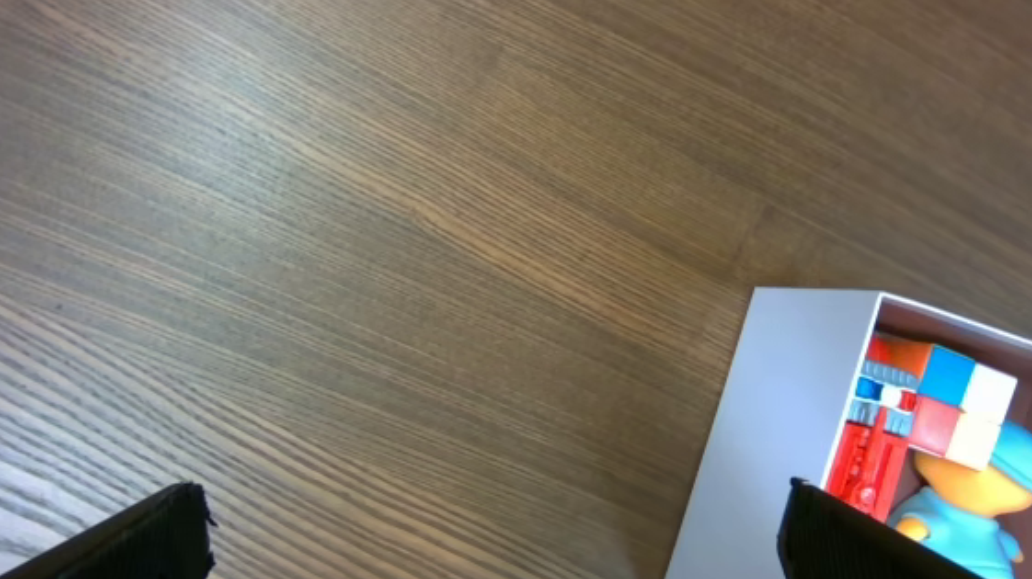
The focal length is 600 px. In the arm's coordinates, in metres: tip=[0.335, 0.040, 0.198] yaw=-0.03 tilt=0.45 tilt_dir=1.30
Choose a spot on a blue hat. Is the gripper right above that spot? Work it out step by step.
Blue hat: at (1021, 456)
Going straight down, the gripper lands at: (447, 360)
Offset right in the picture ~ 0.284 m
Offset up in the picture ~ -0.043 m
Picture right, in the arm's axes = (cos(yaw), sin(yaw)) = (cos(-0.03), sin(-0.03)) = (1.000, -0.030)
Picture up, in the arm's axes = (-sin(yaw), cos(yaw)) = (0.030, 1.000)
Move = offset right * picture right + offset up * picture up = 0.284 * (1.000, -0.030) + (-0.043) * (0.030, 1.000) = (0.283, -0.052) m
Goal = tip + move = (0.335, 0.040) + (0.283, -0.052) = (0.618, -0.012) m
Distance to move = sqrt(0.283**2 + (-0.052)**2) = 0.288 m
Lined up (within 0.02 m)? 0.288 >= 0.02, so no
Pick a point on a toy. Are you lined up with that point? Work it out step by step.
Toy: at (944, 515)
Going straight down, the gripper lands at: (447, 360)
Offset right in the picture ~ 0.261 m
Offset up in the picture ~ -0.080 m
Picture right, in the arm's axes = (cos(yaw), sin(yaw)) = (cos(-0.03), sin(-0.03)) = (1.000, -0.030)
Picture up, in the arm's axes = (-sin(yaw), cos(yaw)) = (0.030, 1.000)
Move = offset right * picture right + offset up * picture up = 0.261 * (1.000, -0.030) + (-0.080) * (0.030, 1.000) = (0.259, -0.088) m
Goal = tip + move = (0.335, 0.040) + (0.259, -0.088) = (0.594, -0.048) m
Distance to move = sqrt(0.259**2 + (-0.088)**2) = 0.274 m
Lined up (within 0.02 m)? 0.274 >= 0.02, so no
